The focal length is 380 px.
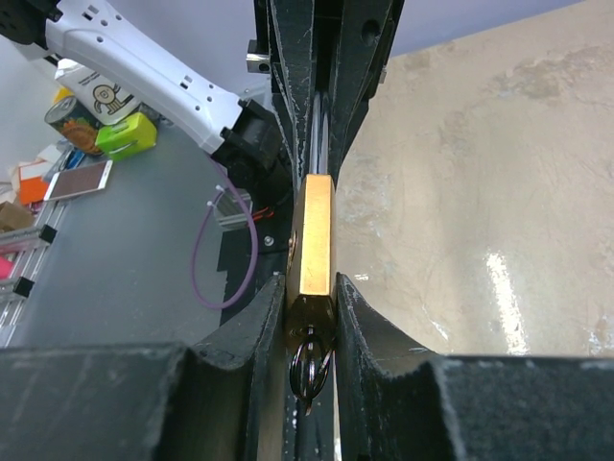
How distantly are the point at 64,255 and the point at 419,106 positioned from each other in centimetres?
65.6

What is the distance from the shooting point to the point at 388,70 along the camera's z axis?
634 mm

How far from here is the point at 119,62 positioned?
0.380 meters

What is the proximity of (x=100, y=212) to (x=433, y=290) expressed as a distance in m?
0.608

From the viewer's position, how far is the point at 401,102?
1.923 feet

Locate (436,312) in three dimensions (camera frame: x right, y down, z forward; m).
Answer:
(0.132, 0.082, 0.405)

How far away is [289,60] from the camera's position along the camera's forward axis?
159 mm

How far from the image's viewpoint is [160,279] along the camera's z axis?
560 mm

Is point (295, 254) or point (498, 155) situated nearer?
point (295, 254)

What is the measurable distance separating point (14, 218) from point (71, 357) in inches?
37.18

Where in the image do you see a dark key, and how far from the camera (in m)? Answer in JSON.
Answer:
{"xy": [309, 369], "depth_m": 0.110}

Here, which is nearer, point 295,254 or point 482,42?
point 295,254

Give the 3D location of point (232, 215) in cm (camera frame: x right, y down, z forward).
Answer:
(-12.3, -3.1, 56.8)

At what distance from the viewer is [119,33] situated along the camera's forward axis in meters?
0.378

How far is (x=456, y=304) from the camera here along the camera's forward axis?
40.3 cm

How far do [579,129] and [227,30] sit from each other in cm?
56.3

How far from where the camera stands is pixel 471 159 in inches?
19.22

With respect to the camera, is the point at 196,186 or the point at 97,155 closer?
the point at 196,186
